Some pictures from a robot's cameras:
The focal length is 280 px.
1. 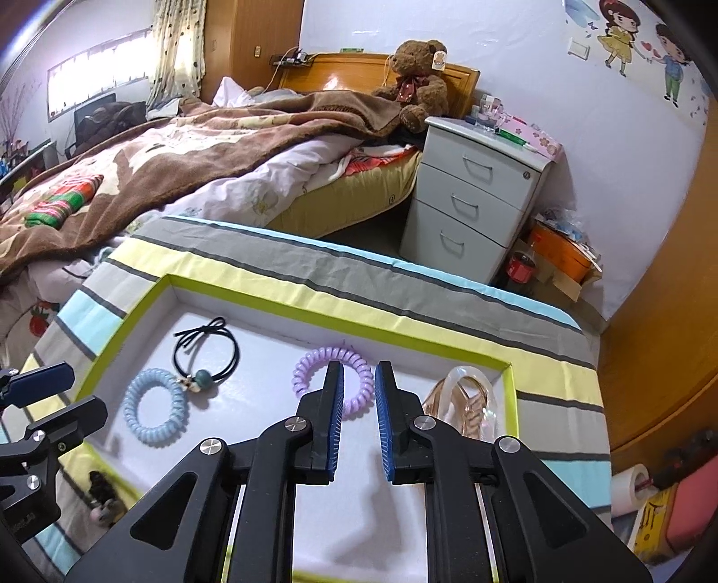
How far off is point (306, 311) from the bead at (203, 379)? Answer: Roughly 83 millimetres.
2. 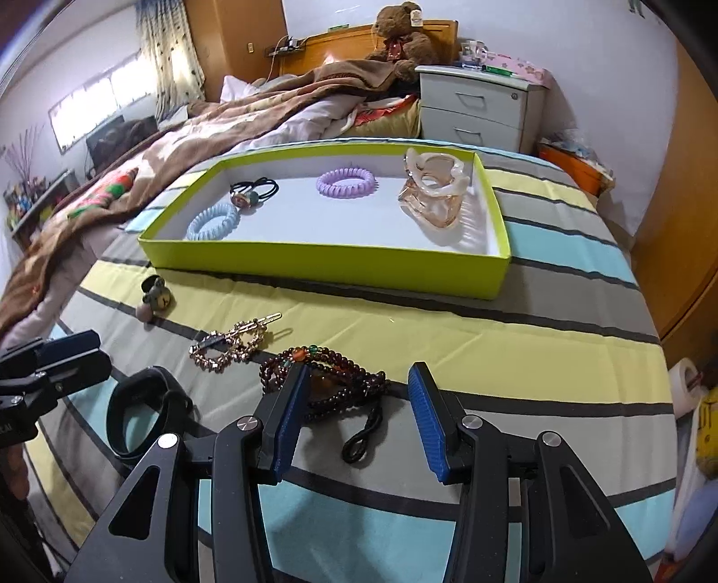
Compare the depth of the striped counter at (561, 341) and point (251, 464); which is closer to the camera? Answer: Point (251, 464).
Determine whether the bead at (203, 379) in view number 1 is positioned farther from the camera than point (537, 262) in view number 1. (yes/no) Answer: No.
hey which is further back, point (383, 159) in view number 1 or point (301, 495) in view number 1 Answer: Point (383, 159) in view number 1.
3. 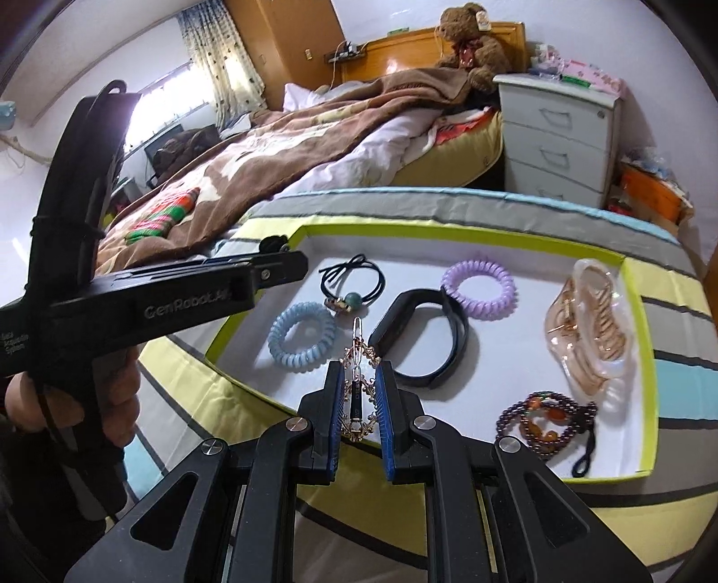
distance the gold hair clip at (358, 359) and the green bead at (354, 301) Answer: Roughly 63 millimetres.
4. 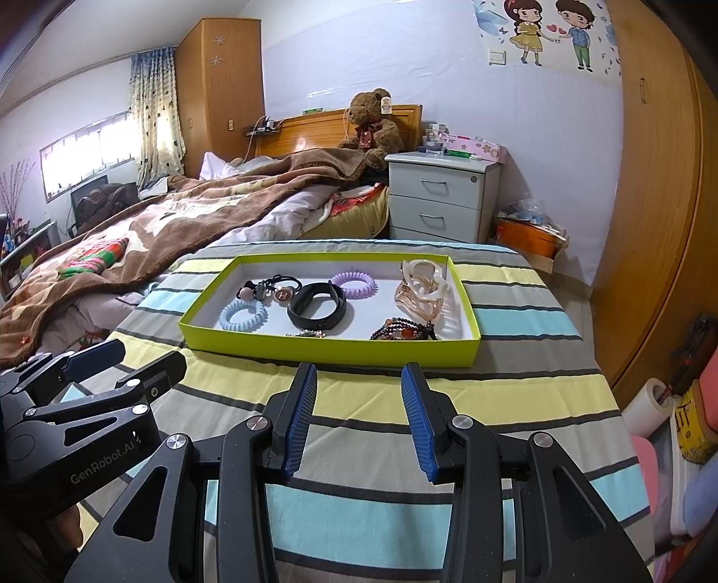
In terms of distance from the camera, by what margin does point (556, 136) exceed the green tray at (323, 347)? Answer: Roughly 648 millimetres.
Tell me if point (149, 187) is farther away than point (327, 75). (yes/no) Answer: Yes.
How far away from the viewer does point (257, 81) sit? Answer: Roughly 1672 millimetres.
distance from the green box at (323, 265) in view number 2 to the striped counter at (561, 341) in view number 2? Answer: Roughly 143 millimetres.
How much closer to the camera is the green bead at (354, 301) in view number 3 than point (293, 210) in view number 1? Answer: 452 millimetres.
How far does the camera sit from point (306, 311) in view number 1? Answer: Roughly 181 millimetres.
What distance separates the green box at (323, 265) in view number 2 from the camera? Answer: Roughly 152 millimetres.
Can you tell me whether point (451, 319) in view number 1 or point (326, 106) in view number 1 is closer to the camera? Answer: Point (451, 319) in view number 1.
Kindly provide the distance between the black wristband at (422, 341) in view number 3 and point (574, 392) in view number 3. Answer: Roughly 104 millimetres.
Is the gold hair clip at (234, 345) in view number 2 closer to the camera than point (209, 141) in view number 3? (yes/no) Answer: Yes.
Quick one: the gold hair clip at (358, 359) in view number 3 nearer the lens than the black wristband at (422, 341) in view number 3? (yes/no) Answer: Yes.
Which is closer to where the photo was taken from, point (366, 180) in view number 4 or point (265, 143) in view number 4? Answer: Point (366, 180) in view number 4.
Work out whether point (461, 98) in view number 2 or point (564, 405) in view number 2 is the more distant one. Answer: Point (461, 98) in view number 2.
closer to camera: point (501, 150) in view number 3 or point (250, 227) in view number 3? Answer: Point (250, 227) in view number 3.
